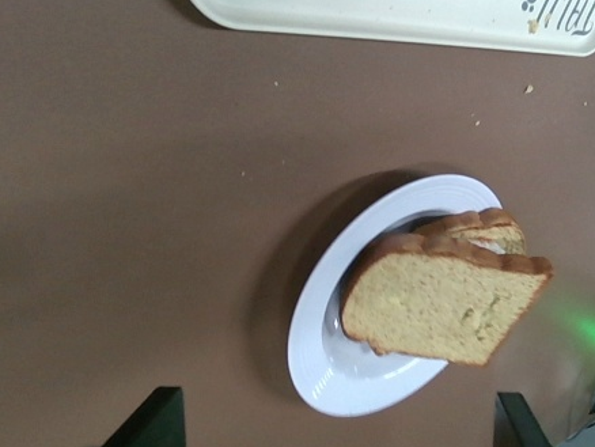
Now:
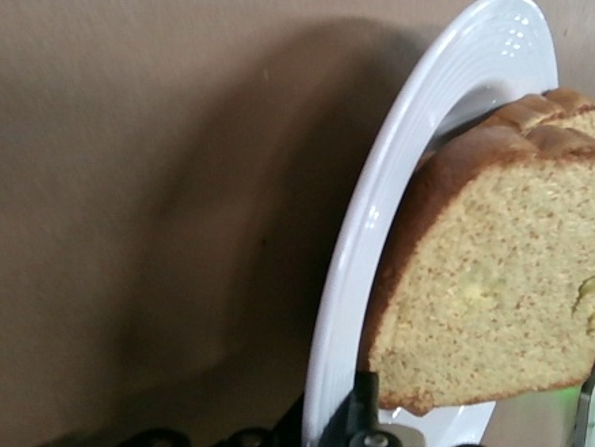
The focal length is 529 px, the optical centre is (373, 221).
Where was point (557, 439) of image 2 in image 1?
[568, 383]
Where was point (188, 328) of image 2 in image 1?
[278, 283]
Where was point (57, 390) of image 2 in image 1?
[232, 298]
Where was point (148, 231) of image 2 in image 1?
[267, 249]
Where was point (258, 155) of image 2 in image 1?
[315, 219]
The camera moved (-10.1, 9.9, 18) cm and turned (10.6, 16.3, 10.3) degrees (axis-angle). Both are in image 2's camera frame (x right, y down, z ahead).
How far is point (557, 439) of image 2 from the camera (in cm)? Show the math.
In image 1: (568, 383)
Lens distortion: small
Without the rotation = (568, 383) rotated by (-10.6, -16.3, -10.3) degrees = (451, 456)
Disparity in x = 451 - 557 = -106 px
Pixels from centre = 451 - 373 = 78 px
Depth = (focal length * move right - pixels from centre * move ahead) / disparity = (529 * (-10.1) - 78 * 18) / (-106) = (-5342.9 - 1404) / (-106) = -6746.9 / (-106) = 63.6 cm
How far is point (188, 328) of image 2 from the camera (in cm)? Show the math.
In image 1: (278, 283)
Lens distortion: small
Without the rotation = (278, 283) rotated by (-10.6, -16.3, -10.3) degrees = (126, 431)
Disparity in y = 431 - 328 = 103 px
Pixels from centre = 431 - 221 = 210 px
Depth = (focal length * move down - pixels from centre * move ahead) / disparity = (529 * 9.9 - 210 * 18) / 103 = (5237.1 - 3780) / 103 = 1457.1 / 103 = 14.1 cm
